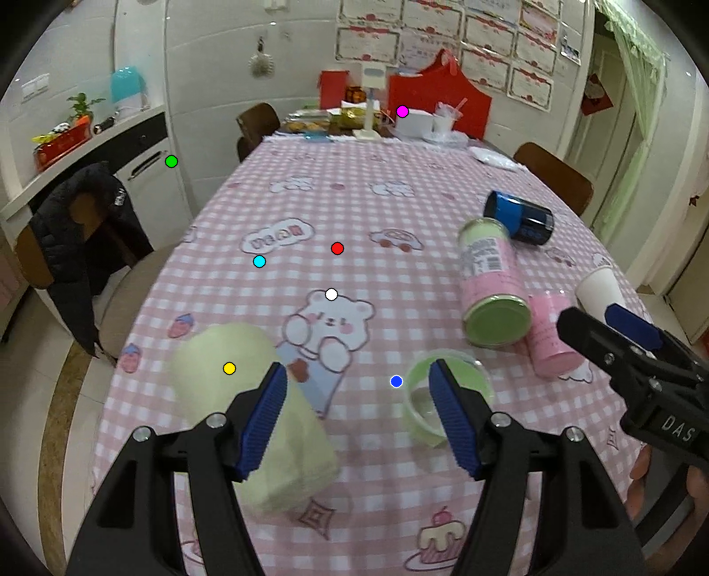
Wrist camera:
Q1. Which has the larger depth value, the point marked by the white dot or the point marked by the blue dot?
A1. the point marked by the white dot

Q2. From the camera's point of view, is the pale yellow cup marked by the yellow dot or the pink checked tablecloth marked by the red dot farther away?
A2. the pink checked tablecloth

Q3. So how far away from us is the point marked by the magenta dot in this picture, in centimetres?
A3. 72.2 centimeters

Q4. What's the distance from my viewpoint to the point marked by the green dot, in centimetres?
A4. 103.9 centimeters

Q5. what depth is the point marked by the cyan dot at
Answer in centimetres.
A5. 29.8 centimeters

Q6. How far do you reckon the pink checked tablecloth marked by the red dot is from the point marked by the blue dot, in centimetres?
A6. 17.5 centimeters

